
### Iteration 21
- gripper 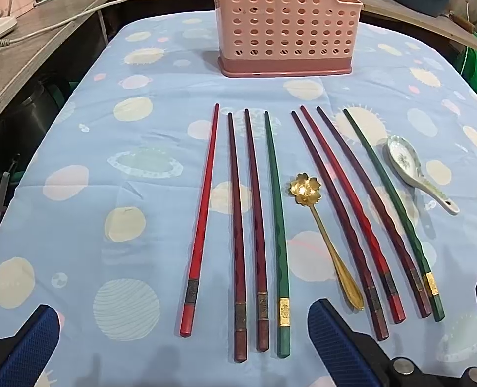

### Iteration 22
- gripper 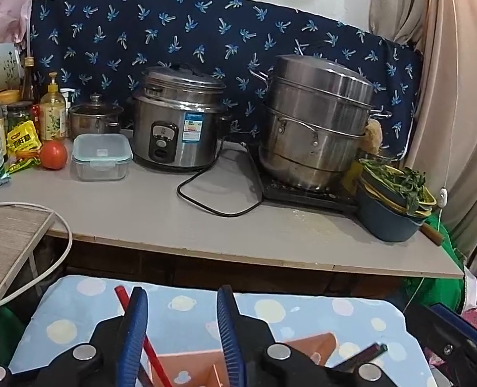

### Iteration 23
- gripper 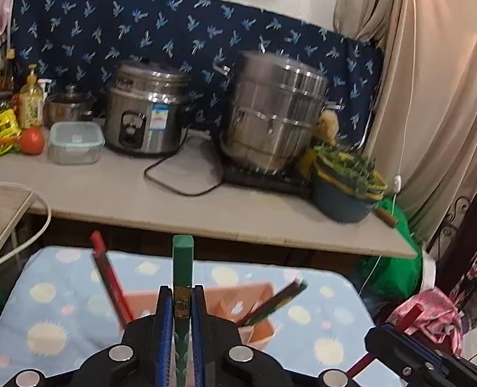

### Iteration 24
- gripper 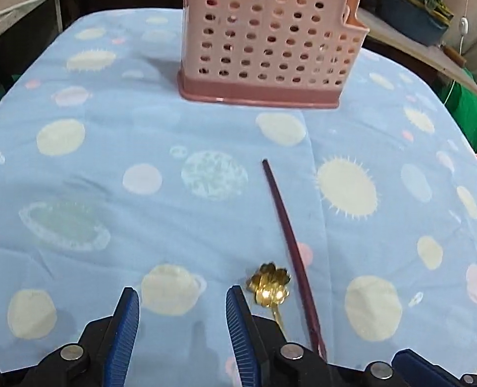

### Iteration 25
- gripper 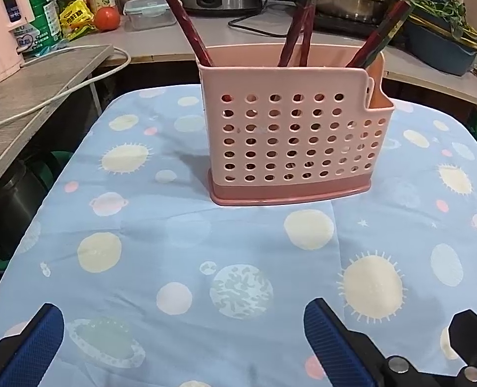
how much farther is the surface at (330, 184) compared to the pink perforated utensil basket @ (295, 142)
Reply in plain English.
The surface at (330, 184) is 4.3 centimetres farther back.

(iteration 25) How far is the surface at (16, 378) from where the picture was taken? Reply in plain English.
It's roughly 5.3 centimetres from the lens.

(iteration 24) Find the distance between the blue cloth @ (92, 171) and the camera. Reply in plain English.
Looks like 21.6 centimetres.

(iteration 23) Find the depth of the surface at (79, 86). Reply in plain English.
The surface at (79, 86) sits about 100.0 centimetres away.

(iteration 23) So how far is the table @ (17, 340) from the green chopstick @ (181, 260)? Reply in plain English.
40.0 centimetres or so.

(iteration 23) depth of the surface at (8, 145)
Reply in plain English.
That's 67.1 centimetres.

